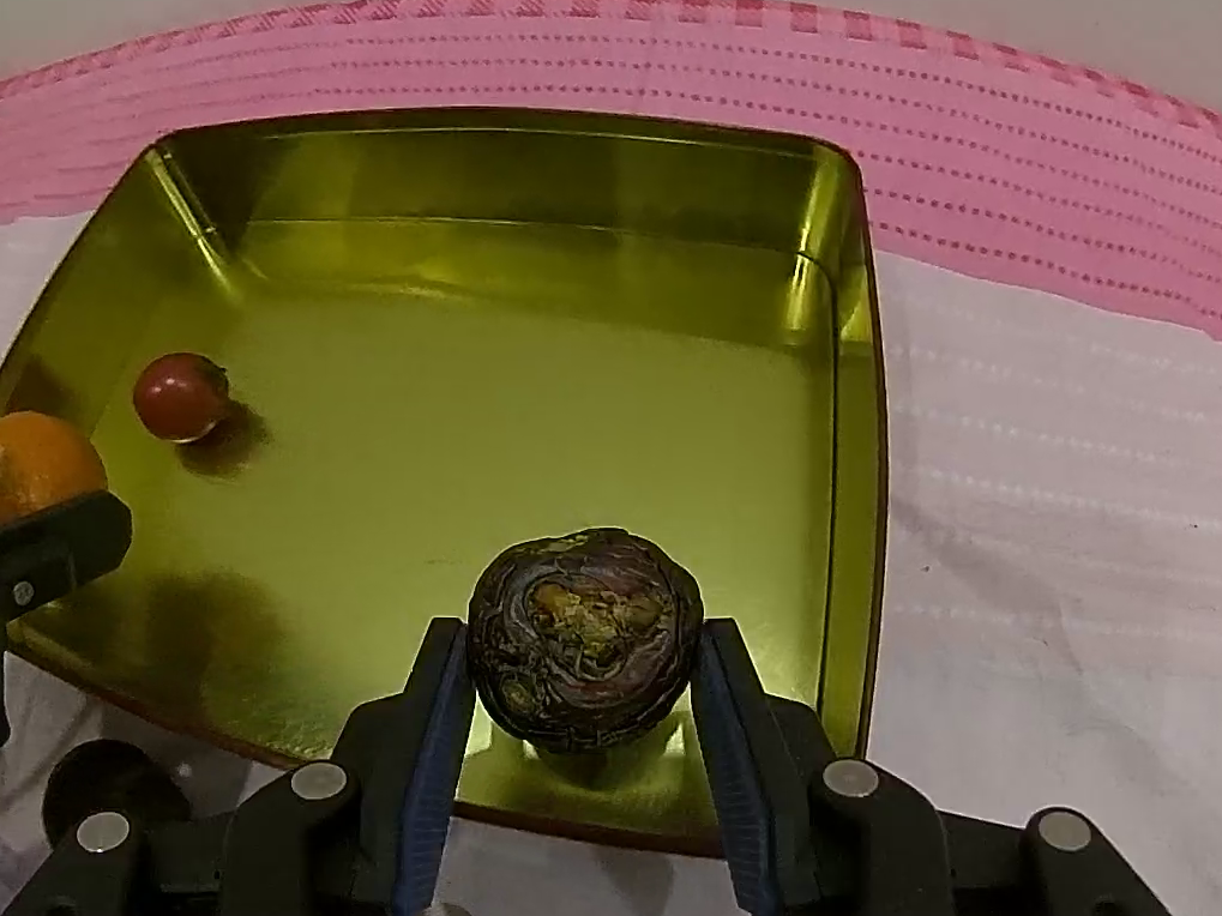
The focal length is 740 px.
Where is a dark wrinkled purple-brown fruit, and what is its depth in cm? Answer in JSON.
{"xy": [581, 639], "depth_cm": 10.6}
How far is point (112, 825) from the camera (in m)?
0.064
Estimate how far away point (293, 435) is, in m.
0.208
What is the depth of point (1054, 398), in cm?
19.4
